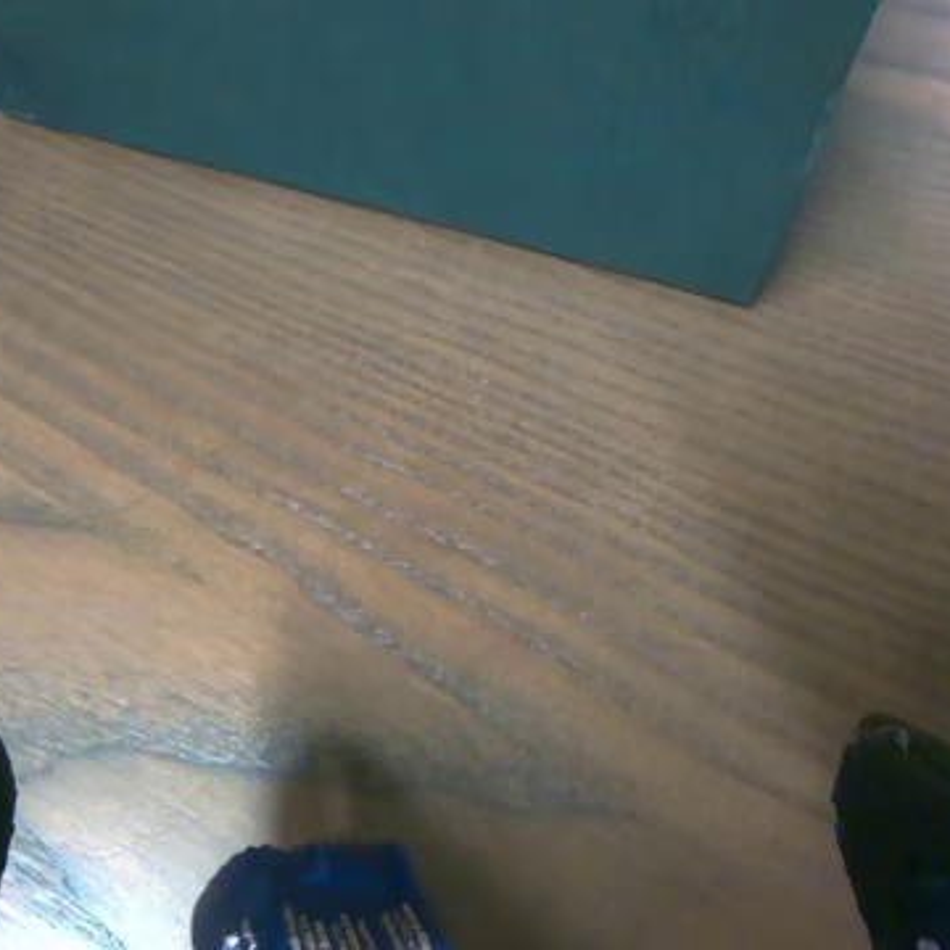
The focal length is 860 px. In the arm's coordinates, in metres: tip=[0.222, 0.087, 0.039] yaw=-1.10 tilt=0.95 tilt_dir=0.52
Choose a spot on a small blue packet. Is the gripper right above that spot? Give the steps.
Small blue packet: at (323, 895)
Where the gripper would land: (438, 840)
Gap right in the image ≈ -0.016 m
Gap up in the image ≈ -0.009 m
Image right, in the arm's axes = (cos(yaw), sin(yaw)) = (cos(-1.10), sin(-1.10)) = (0.454, -0.891)
Image up, in the arm's axes = (-sin(yaw), cos(yaw)) = (0.891, 0.454)
Move = gap right · image right + gap up · image up = -0.016 · (0.454, -0.891) + (-0.009) · (0.891, 0.454) = (-0.015, 0.010) m
Target = tip + move = (0.222, 0.087) + (-0.015, 0.010) = (0.207, 0.097) m
Length of the move = √((-0.015)² + 0.010²) = 0.018 m
Lined up (within 0.02 m)? 0.018 < 0.02, so yes
